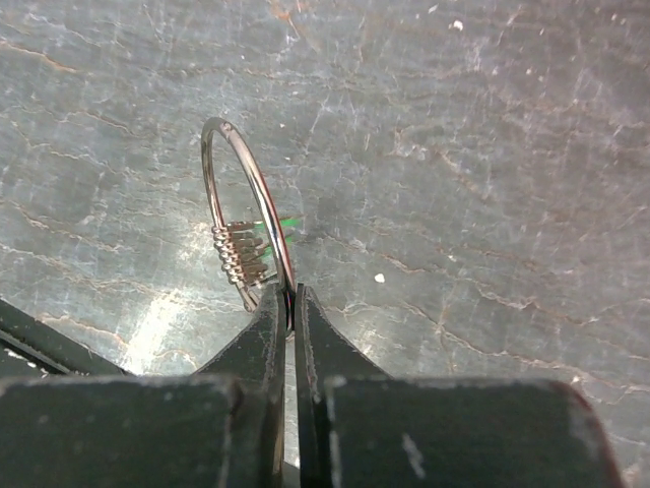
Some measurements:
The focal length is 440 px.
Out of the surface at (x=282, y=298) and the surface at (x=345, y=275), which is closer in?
the surface at (x=282, y=298)
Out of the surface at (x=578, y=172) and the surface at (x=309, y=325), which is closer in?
the surface at (x=309, y=325)
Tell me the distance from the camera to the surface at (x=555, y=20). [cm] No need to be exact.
approx. 34 cm
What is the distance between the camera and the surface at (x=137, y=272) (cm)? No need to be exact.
approx. 32 cm
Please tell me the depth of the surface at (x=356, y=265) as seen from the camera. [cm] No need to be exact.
approx. 33 cm
